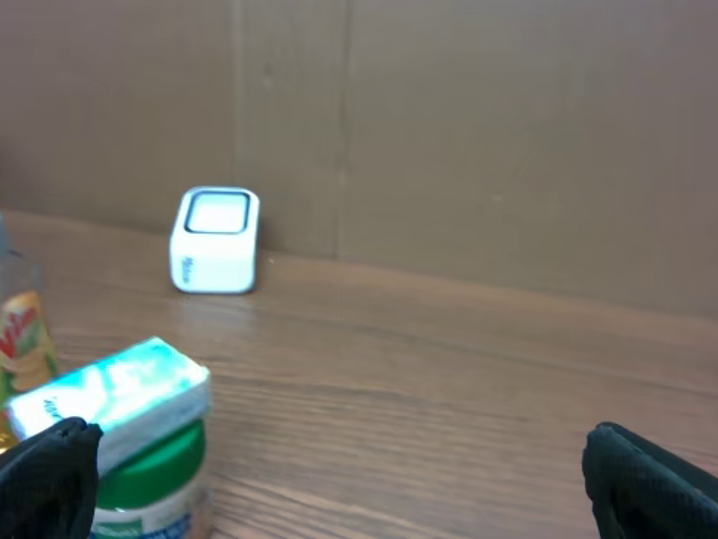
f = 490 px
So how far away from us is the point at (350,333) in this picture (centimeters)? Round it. Roughly 49cm from the viewpoint.
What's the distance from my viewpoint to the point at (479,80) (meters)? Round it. Its depth is about 0.54m.
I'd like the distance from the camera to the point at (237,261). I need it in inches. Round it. Approximately 21in.
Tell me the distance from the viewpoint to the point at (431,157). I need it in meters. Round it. Somewhere near 0.58m.
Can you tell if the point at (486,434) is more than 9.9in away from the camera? Yep
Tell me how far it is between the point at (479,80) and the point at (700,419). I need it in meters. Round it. approx 0.39m
